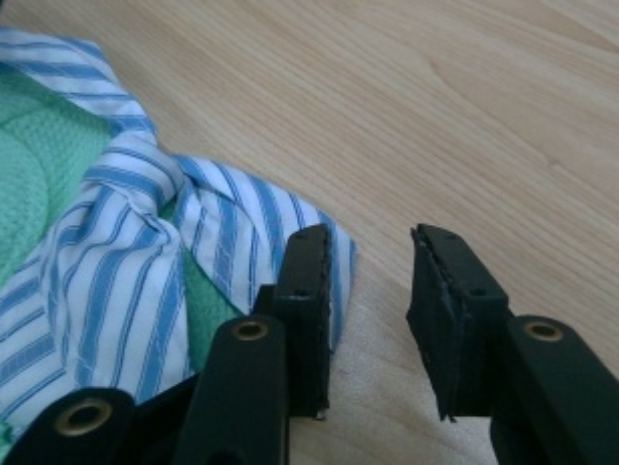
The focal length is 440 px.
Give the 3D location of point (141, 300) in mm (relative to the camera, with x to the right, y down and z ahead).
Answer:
(-32, 13, 86)

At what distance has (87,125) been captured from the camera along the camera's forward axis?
0.126 metres

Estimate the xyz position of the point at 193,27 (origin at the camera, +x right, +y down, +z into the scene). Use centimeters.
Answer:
(-4.5, -8.1, 17.5)

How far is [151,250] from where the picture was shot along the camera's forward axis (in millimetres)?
94

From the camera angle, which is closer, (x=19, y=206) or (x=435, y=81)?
(x=19, y=206)

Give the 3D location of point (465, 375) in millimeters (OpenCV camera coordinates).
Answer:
(27, 24, 73)

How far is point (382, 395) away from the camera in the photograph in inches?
4.49

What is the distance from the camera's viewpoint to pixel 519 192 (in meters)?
0.136

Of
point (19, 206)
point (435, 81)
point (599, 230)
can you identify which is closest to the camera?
point (19, 206)

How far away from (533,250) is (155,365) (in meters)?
0.108

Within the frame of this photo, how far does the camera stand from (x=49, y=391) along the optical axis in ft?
0.281

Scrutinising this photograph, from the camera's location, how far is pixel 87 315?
3.40 inches

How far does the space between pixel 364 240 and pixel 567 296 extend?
61 millimetres

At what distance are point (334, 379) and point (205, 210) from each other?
0.182ft

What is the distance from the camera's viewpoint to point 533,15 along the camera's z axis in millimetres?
169

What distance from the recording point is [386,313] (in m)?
0.123

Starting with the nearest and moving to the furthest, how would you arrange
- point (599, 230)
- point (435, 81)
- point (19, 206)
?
point (19, 206) → point (599, 230) → point (435, 81)

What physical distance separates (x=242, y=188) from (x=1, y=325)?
0.059 m

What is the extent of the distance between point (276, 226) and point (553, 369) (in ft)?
0.220

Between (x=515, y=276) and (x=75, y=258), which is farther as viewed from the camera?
(x=515, y=276)

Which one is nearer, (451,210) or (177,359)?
(177,359)

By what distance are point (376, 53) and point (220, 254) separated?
4.26 inches

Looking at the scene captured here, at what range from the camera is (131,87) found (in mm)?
163
